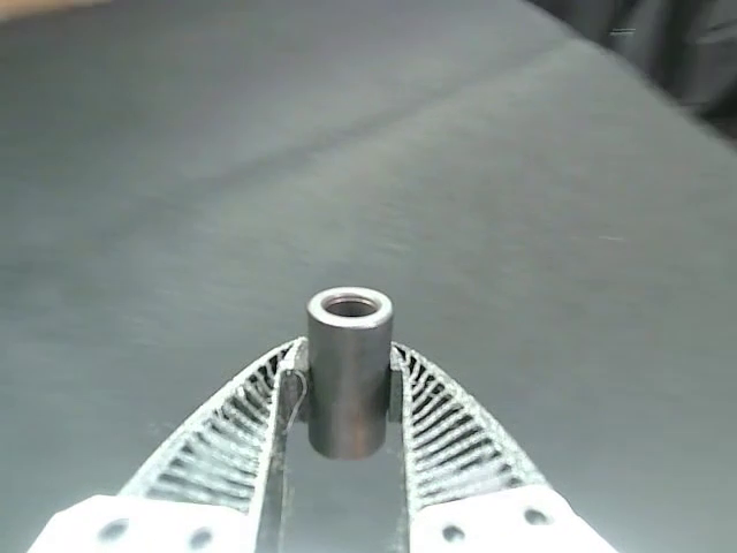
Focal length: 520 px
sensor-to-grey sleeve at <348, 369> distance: 0.119 m.
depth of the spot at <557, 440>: 0.214 m.
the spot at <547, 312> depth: 0.251 m.
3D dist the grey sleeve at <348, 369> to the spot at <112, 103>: 0.236 m.
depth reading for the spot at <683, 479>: 0.213 m.
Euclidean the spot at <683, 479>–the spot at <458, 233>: 0.144 m.
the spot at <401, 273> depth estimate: 0.250 m.
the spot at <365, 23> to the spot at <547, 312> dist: 0.248 m.
